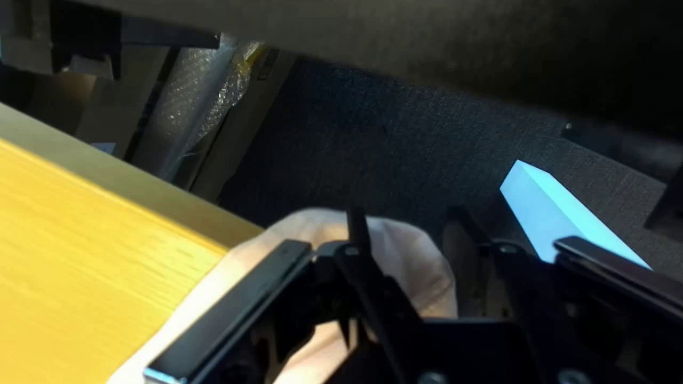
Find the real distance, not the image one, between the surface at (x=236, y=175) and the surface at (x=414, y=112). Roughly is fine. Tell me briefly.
About 0.45 m apart.
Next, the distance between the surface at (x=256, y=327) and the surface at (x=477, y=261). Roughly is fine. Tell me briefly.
approx 0.07 m
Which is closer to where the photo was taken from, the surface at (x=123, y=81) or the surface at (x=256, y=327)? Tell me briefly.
The surface at (x=256, y=327), by the look of it.
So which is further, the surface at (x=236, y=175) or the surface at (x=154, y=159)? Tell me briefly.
Farther: the surface at (x=236, y=175)
